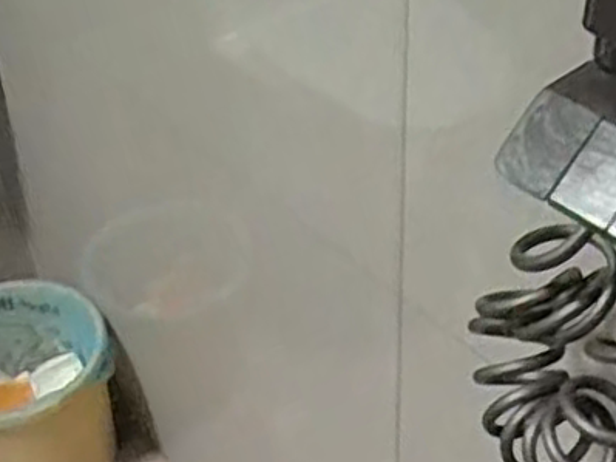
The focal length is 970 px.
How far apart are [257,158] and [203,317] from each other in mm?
263

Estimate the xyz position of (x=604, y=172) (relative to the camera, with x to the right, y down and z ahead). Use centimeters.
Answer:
(10.7, -2.1, 34.8)

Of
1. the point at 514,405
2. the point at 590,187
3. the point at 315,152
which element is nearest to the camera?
the point at 590,187

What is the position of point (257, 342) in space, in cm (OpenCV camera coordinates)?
(-8.0, 17.5, 153.7)

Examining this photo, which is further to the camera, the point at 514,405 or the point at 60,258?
the point at 60,258

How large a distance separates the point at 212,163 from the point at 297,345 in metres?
0.314

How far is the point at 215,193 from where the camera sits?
152.0cm

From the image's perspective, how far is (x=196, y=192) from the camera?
1.537 metres

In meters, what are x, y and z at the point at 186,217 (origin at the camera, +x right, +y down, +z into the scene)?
(-0.191, -0.022, 1.536)

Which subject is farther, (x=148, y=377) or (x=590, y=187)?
(x=148, y=377)

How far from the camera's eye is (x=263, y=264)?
150.7cm

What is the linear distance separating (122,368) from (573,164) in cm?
124.4

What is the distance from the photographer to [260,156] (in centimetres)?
151.3

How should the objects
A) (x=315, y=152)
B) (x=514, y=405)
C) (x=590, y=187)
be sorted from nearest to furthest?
1. (x=590, y=187)
2. (x=514, y=405)
3. (x=315, y=152)

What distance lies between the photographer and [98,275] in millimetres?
1599

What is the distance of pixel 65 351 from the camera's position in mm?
1519

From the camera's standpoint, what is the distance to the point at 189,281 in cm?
157.4

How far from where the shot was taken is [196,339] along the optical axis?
1.542m

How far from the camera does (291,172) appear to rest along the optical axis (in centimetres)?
150.2

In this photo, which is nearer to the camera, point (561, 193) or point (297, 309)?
point (561, 193)

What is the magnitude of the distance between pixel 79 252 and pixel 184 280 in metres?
0.184

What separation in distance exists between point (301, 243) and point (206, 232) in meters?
0.154

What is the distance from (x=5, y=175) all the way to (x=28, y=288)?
16.8cm
